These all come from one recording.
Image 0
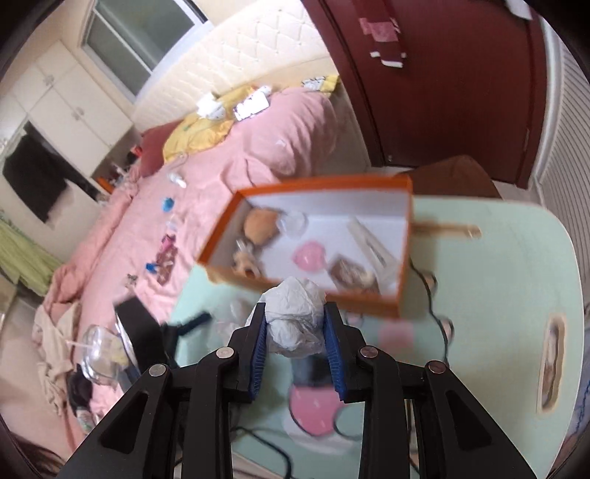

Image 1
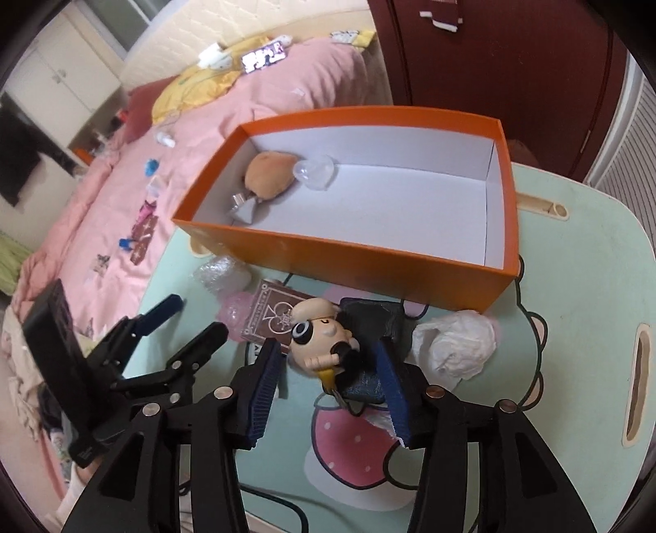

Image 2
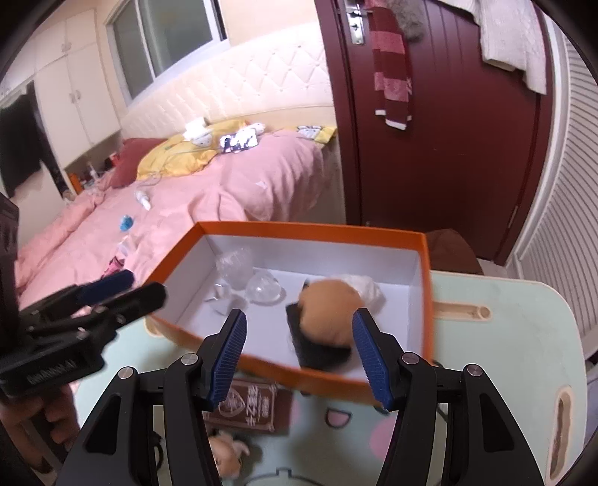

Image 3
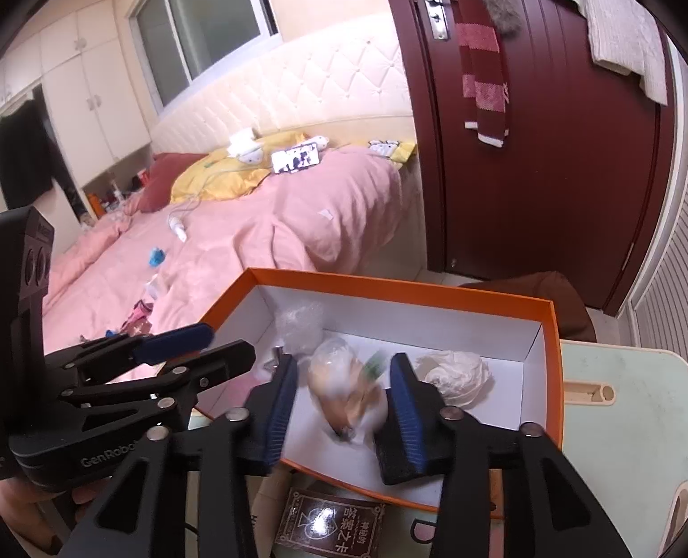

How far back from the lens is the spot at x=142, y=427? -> Approx. 64 millimetres.
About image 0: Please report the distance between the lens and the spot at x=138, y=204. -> Approx. 1025 millimetres.
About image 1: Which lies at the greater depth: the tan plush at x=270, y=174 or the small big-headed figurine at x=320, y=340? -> The tan plush.
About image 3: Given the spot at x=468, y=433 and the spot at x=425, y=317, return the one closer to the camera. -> The spot at x=468, y=433.
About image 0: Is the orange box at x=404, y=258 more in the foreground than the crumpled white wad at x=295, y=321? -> No.
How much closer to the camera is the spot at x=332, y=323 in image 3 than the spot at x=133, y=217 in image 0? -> 722 millimetres.
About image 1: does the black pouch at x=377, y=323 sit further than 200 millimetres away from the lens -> No.
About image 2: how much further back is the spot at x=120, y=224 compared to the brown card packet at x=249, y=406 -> Approx. 450 millimetres.
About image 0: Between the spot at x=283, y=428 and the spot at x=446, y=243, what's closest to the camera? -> The spot at x=283, y=428.
